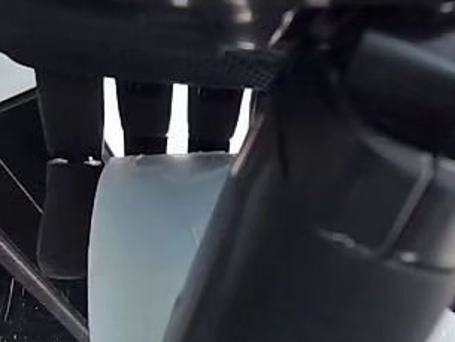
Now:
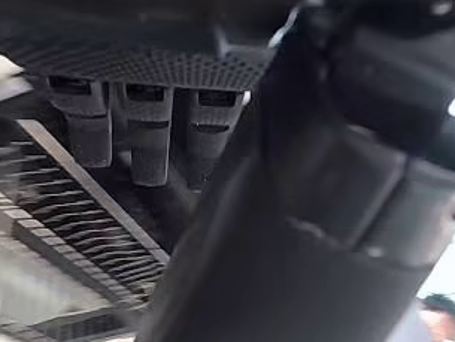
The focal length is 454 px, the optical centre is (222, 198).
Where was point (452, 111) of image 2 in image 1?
on the gripper
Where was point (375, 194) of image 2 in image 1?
on the gripper
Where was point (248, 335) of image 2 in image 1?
on the gripper
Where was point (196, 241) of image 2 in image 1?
on the gripper
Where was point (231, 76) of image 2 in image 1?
on the gripper
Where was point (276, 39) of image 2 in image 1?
on the gripper
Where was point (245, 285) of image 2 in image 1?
on the gripper
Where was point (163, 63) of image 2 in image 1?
on the gripper
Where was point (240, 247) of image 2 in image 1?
on the gripper
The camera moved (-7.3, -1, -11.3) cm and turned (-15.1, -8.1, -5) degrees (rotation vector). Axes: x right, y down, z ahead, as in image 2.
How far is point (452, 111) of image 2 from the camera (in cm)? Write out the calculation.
Match in image 1: it moves with the camera, so can't triangulate
Estimated depth ≈ 5.9 cm
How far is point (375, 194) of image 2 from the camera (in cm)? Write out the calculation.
Match in image 1: it moves with the camera, so can't triangulate
Estimated depth ≈ 5.6 cm
